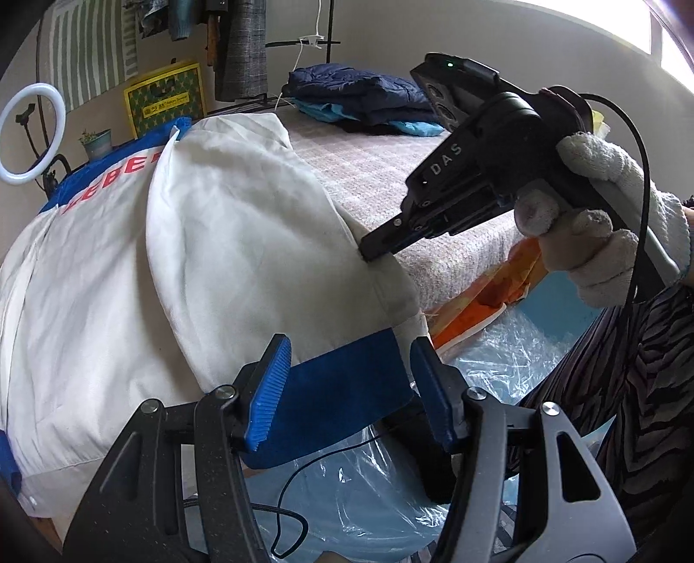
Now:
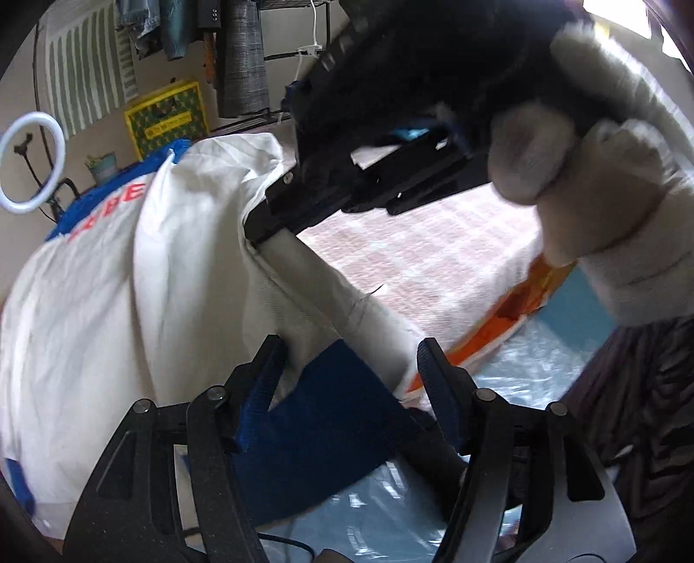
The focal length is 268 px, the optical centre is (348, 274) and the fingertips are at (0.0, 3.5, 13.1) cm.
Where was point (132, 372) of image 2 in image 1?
[139, 326]
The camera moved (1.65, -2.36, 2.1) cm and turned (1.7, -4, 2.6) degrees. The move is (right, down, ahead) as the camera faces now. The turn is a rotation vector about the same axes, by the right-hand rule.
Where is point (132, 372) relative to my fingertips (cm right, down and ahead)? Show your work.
In image 1: (139, 326)
Lens distortion: too large to triangulate
Depth ~ 14.1 cm
Right of the camera ~ -16.1 cm
Down from the camera ~ 7.3 cm
From the fingertips = (right, down, depth) - fingertips = (-16.1, 7.3, 14.1) - (0.0, 3.5, 13.1) = (-16.1, 3.8, 1.0) cm
Between the fingers? no
